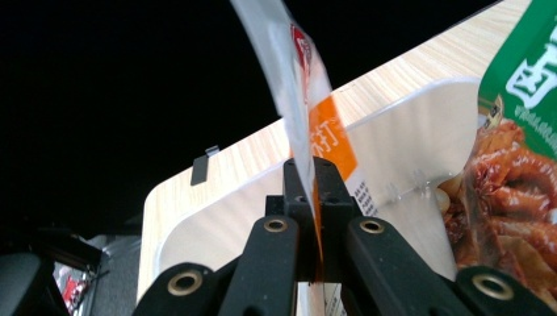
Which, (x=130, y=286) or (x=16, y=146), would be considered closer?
(x=16, y=146)

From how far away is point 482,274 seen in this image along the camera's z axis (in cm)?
5.5

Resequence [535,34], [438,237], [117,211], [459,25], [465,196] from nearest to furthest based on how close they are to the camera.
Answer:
[535,34], [465,196], [438,237], [459,25], [117,211]

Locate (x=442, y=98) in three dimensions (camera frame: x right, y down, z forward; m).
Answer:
(0.109, -0.040, 0.189)

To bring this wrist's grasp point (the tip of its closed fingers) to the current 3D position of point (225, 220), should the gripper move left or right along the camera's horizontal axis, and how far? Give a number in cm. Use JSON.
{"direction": "left", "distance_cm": 4.8}

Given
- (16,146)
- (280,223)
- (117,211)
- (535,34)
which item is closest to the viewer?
(280,223)

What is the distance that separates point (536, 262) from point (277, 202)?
11.3 cm

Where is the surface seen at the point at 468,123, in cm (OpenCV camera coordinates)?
(13.3, -2.4, 19.9)

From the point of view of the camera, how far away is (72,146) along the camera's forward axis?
0.835 metres

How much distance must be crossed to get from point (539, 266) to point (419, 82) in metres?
0.244

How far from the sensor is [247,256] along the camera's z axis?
0.198 ft

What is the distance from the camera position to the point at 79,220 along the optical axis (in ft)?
3.422

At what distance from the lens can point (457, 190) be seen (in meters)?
0.218

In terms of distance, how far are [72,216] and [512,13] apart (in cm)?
128.2

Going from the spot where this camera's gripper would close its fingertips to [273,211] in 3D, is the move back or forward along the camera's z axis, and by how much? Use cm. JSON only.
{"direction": "back", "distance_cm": 2.3}

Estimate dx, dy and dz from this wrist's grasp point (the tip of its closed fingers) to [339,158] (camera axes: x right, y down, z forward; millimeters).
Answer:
(21, -6, 28)

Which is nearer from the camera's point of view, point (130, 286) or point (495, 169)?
point (495, 169)

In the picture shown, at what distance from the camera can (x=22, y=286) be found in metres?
0.288

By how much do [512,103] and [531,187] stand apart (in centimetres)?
4.5

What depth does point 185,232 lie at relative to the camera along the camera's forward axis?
20.0cm

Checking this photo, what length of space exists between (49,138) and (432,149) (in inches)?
37.84

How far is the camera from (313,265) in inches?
3.12

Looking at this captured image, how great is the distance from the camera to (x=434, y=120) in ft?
0.661

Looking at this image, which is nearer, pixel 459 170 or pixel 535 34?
pixel 535 34

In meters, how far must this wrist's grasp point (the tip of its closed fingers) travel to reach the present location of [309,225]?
0.036

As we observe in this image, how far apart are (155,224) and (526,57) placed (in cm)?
35.9

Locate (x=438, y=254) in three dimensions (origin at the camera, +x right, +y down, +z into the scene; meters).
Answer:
(0.115, 0.070, 0.205)
